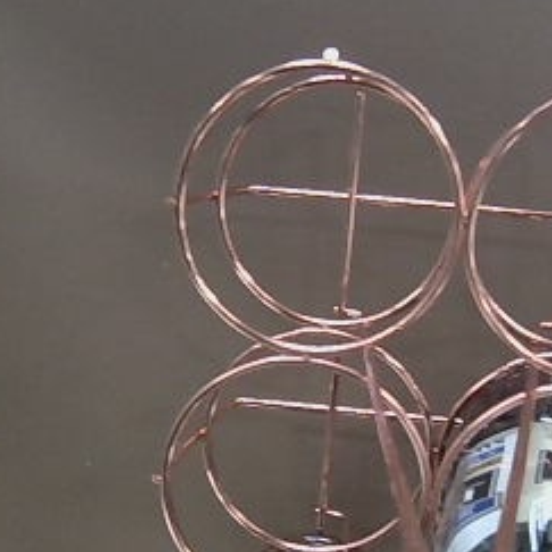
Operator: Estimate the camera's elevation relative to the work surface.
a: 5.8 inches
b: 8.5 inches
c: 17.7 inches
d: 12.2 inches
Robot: c: 17.7 inches
